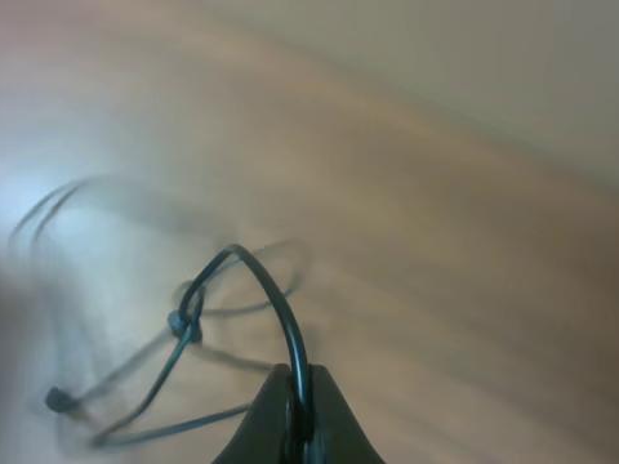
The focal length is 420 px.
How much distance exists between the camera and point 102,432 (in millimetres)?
307

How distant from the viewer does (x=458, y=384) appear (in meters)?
0.363

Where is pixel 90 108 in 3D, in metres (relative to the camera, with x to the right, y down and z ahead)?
(-0.236, -0.133, 0.444)

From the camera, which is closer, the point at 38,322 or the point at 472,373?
the point at 38,322

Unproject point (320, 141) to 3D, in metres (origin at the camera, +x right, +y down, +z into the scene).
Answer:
(0.012, -0.101, 0.467)

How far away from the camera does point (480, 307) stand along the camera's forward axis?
40.0 cm

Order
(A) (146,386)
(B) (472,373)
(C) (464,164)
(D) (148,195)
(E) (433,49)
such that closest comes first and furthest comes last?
(A) (146,386)
(B) (472,373)
(D) (148,195)
(E) (433,49)
(C) (464,164)

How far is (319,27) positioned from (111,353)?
0.407m

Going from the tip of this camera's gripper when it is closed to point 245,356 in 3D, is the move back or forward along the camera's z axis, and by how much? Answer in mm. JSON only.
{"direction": "forward", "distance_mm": 253}

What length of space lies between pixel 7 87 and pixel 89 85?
3.31 inches

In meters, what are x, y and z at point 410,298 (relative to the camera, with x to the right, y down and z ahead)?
(0.095, 0.062, 0.394)

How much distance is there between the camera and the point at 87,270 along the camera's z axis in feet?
1.186

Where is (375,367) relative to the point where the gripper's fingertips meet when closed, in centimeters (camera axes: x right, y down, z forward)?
(5.9, 8.2, 26.5)

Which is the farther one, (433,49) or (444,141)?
(444,141)

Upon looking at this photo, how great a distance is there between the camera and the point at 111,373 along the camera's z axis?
32.7 centimetres

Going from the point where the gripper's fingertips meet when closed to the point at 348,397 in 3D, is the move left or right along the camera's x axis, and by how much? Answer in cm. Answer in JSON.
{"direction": "right", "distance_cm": 3.4}

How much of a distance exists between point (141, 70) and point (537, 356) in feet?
1.685

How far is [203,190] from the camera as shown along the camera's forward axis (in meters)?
0.417

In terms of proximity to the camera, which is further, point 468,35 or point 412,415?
point 468,35

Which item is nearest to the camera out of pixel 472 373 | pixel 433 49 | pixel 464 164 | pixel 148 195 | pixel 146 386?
pixel 146 386

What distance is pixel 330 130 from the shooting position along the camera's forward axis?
0.476 meters

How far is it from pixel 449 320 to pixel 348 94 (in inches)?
11.31

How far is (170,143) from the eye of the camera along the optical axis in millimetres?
437

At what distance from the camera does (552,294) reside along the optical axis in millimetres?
419

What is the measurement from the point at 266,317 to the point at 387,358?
0.365ft

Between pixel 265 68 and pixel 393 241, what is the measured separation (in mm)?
266

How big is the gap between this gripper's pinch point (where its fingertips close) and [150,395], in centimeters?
27.5
